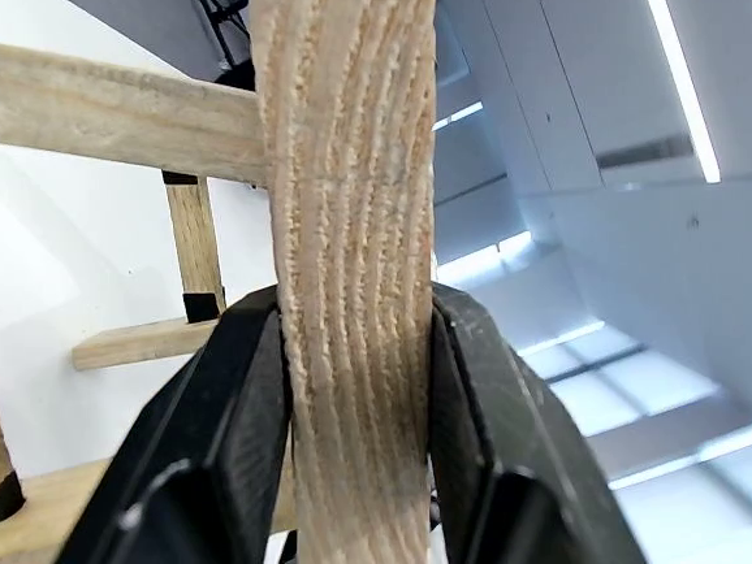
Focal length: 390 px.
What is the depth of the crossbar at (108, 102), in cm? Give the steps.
Physical size ≈ 2.0 cm
Endpoints: (100, 157), (115, 65)
Size in the image = √((115 - 100)² + (157 - 65)²) = 93 px
Distance from the camera = focal length × physical size / size in the image = 390 × 2.0 / 93 = 8.4 cm
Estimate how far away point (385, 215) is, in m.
0.072
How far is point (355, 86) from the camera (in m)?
0.069
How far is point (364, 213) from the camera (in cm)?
7.1
